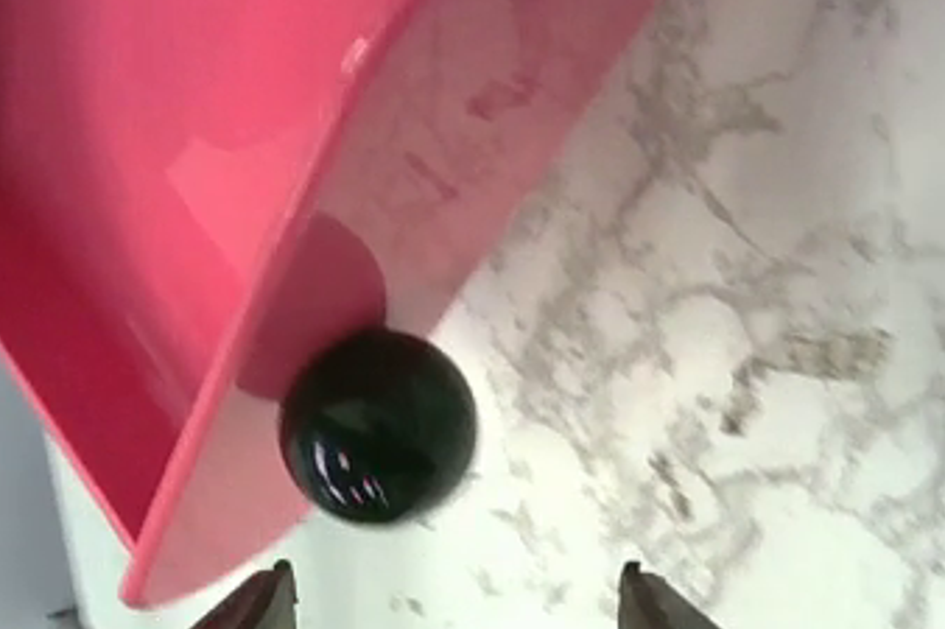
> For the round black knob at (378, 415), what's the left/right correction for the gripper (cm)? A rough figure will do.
left: 1 cm
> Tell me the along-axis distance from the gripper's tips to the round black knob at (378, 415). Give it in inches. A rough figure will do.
1 in
